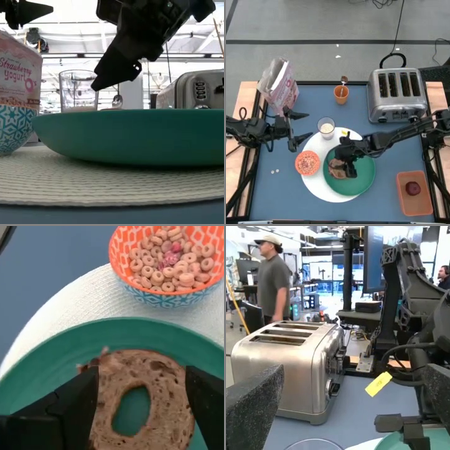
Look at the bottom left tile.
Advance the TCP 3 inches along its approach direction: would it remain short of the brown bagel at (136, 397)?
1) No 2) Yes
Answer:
1)
